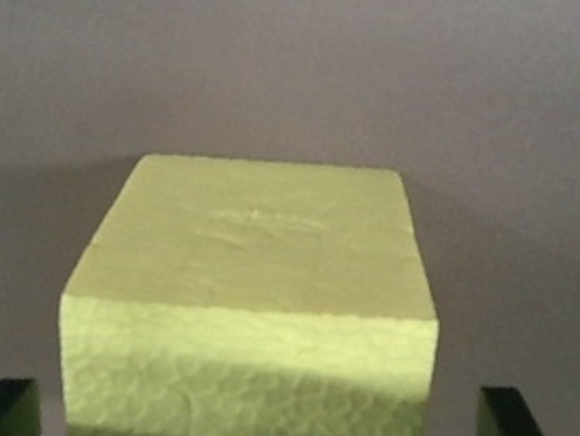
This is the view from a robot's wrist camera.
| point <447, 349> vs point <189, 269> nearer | point <189, 269> |
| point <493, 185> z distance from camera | 18.1 cm |
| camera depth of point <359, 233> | 14.9 cm |
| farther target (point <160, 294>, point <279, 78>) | point <279, 78> |
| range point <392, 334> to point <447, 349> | 8.2 cm |
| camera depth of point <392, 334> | 12.3 cm |
